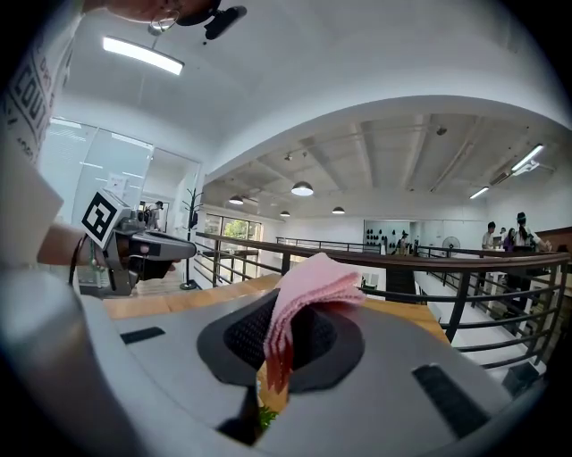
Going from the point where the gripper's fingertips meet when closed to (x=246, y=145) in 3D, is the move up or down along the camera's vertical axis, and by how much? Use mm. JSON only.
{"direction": "up", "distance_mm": 1102}

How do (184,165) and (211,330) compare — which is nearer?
(211,330)

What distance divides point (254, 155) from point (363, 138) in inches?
107.29

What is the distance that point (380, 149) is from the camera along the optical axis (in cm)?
282.9

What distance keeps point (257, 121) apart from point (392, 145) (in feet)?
10.547

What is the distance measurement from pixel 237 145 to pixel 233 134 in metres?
0.416

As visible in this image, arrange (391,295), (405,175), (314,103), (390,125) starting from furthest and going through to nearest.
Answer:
1. (405,175)
2. (390,125)
3. (314,103)
4. (391,295)

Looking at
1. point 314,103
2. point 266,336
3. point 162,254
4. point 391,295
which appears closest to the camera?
point 266,336

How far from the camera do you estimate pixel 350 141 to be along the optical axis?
2.856 meters

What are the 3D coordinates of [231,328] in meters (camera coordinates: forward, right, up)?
(0.055, -0.027, -0.051)

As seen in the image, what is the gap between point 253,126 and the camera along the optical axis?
5.137ft

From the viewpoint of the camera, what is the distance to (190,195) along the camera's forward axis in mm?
2071

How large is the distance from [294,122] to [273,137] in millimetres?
279

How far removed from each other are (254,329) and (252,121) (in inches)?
86.83

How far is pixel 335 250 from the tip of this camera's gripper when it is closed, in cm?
83.2

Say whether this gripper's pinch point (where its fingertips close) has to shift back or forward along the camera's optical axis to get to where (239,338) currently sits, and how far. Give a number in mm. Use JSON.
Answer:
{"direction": "back", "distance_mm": 49}

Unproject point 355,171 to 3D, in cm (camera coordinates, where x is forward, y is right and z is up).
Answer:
(402.7, 223.5, 175.2)

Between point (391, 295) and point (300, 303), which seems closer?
point (300, 303)

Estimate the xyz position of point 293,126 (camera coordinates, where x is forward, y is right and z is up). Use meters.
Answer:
(1.121, 0.060, 0.938)

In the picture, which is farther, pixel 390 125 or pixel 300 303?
pixel 390 125

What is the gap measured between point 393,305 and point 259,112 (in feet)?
7.812

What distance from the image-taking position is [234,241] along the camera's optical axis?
1528 mm

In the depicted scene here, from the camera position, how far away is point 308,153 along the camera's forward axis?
3.451 metres

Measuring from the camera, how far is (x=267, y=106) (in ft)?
4.795

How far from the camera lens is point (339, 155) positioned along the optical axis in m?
3.446

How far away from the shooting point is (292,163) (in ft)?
12.999

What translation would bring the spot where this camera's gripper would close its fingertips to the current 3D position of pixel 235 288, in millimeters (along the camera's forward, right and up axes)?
(528, -259, -276)
